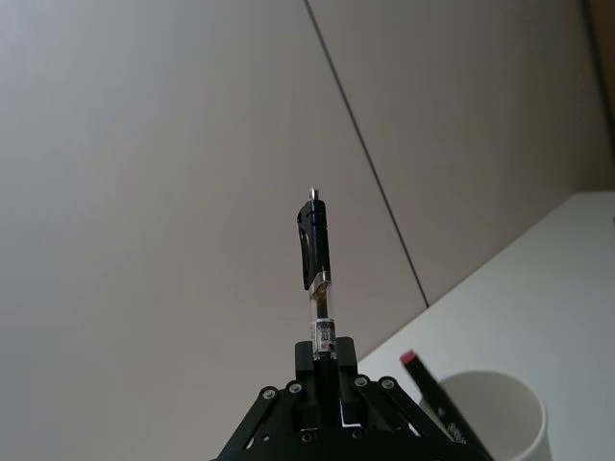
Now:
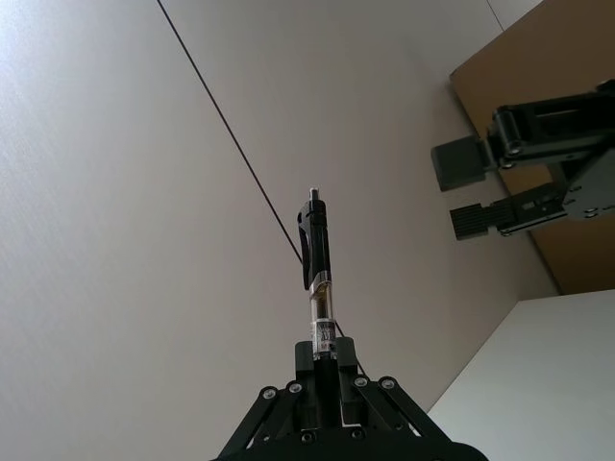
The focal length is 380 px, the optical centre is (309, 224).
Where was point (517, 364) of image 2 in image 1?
[559, 251]
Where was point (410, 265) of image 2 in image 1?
[468, 139]
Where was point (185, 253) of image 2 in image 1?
[235, 96]
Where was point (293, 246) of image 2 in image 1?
[347, 102]
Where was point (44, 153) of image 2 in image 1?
out of view
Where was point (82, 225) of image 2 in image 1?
[129, 52]
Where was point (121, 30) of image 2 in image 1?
out of view
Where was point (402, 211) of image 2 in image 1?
[470, 78]
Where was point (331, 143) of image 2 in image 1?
out of view
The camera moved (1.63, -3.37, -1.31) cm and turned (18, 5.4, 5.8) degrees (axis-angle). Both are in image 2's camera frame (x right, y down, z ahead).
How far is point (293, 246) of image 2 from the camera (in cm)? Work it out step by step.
Match in image 1: (347, 102)
Lens distortion: small
Without the rotation = (347, 102) rotated by (-18, -5.4, -5.8) degrees = (304, 224)
Disparity in y = 224 − 246 = -22 px
Pixels from centre = 224 − 224 = 0 px
Depth = (focal length × move down − pixels from centre × move ahead) / disparity = (380 × (-3.37) − 0 × (-1.31)) / (-22) = (-1280.6 − 0) / (-22) = -1280.6 / (-22) = 58.2 cm
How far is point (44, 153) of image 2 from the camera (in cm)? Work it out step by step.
Match in image 1: out of view, so can't triangulate
Depth by eye ≈ 44.7 cm
